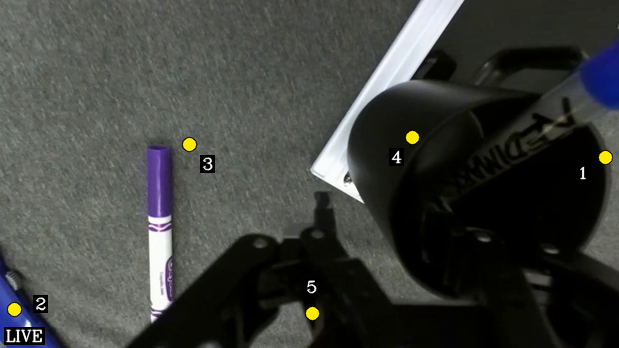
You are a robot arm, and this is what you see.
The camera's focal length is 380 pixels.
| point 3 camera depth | 24.7 centimeters |
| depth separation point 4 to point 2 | 12.1 centimeters |
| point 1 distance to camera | 13.1 centimeters |
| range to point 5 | 11.3 centimeters |
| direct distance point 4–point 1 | 6.6 centimeters |
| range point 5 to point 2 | 26.0 centimeters |
